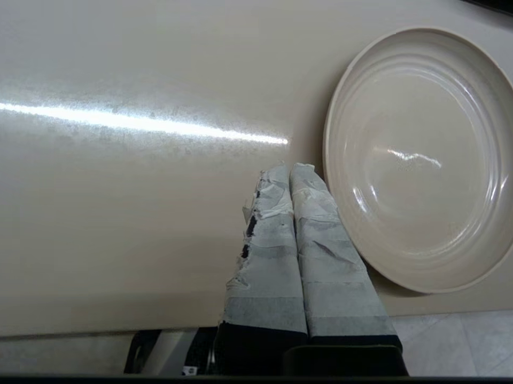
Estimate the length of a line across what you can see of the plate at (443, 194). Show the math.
Real span ≈ 19.7 cm
Opposite edges: (383, 37), (477, 281)
Span in pixels = √((477 − 383)² + (281 − 37)²) = 261 px
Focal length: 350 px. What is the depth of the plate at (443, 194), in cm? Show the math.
Distance from the camera = focal length × real span / span in pixels = 350 × 19.7 / 261 = 26.4 cm
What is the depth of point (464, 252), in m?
0.28
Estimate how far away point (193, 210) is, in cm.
21.6
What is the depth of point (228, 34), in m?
0.23
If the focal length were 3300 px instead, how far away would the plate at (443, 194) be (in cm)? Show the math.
Distance from the camera = focal length × real span / span in pixels = 3300 × 19.7 / 261 = 249.1 cm
